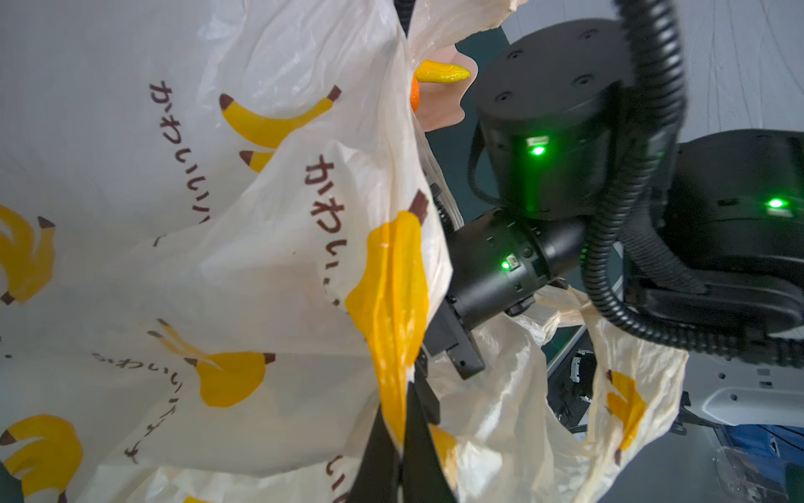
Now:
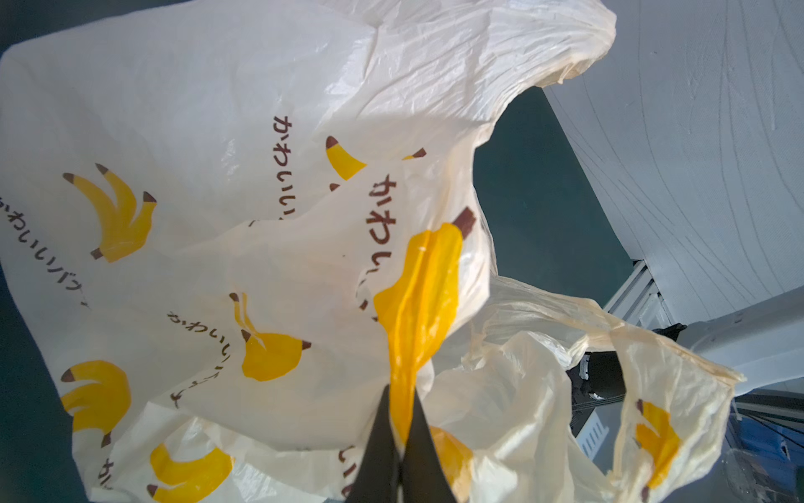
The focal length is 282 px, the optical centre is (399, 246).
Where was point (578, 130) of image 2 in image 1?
hidden
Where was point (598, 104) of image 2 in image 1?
hidden
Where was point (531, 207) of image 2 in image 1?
hidden
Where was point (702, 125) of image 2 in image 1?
[691, 124]
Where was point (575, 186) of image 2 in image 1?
hidden
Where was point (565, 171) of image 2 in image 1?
hidden
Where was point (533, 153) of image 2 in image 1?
hidden
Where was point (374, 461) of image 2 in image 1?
on the gripper
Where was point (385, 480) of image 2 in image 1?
on the gripper
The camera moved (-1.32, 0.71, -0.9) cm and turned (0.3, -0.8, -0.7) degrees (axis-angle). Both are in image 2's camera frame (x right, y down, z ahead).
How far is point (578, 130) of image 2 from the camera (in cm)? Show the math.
In image 1: hidden, so can't triangulate
Depth ≈ 60.1 cm
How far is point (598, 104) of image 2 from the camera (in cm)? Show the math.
In image 1: hidden, so can't triangulate
Depth ≈ 55.7 cm
